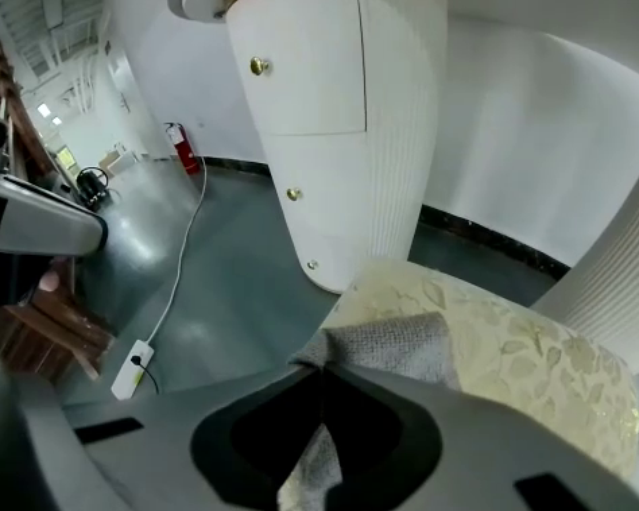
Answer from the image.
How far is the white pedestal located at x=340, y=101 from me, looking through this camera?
24.0 cm
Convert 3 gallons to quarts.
12 quarts
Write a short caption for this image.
Gripper with gray cloth at a floral-covered table
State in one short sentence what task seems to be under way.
The gripper seems to be wiping or moving a gray cloth on a floral-patterned surface.
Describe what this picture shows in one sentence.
A gripper holds a gray cloth over a surface with a pale yellow floral pattern, beside a white cabinet with brass knobs in a room with a dark gray-green floor.
